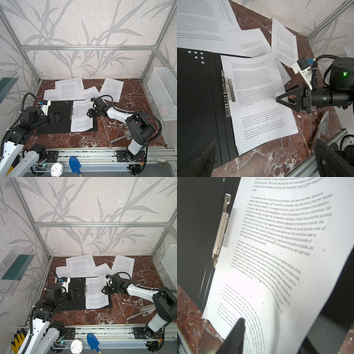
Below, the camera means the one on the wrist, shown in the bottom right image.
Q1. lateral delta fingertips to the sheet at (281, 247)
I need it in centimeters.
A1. Right by 2.4 centimeters.

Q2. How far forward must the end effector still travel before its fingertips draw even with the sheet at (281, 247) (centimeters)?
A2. 7.8 centimeters.

